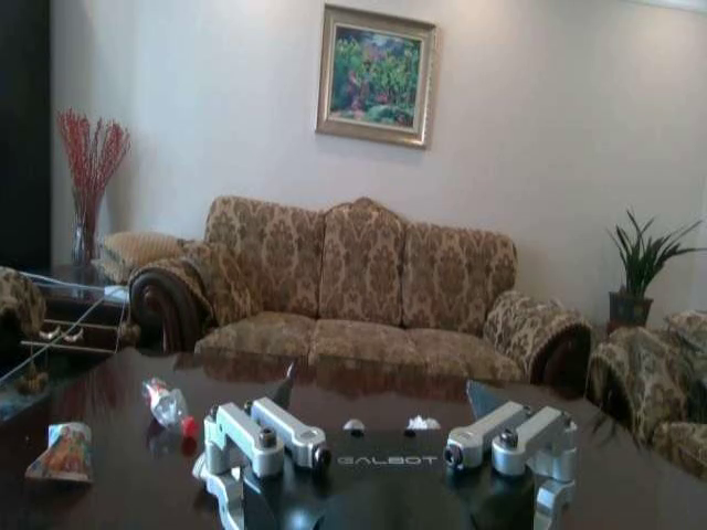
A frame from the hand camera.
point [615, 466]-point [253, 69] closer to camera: point [615, 466]
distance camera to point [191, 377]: 1.1 m
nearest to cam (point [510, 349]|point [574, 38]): point [510, 349]
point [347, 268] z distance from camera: 2.4 m
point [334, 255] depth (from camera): 2.4 m
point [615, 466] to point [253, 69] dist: 2.6 m
